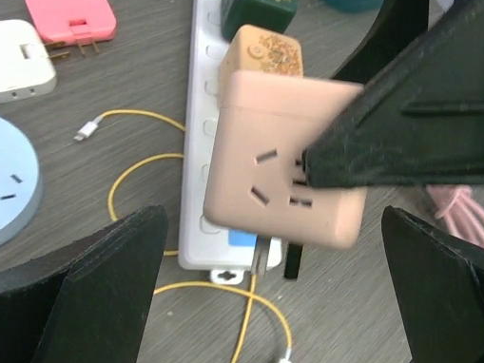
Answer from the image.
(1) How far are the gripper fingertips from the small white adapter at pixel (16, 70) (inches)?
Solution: 10.5
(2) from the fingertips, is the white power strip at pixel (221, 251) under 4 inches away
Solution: no
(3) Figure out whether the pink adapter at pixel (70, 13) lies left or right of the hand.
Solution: left
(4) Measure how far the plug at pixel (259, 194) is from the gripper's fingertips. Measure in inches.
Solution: 1.0
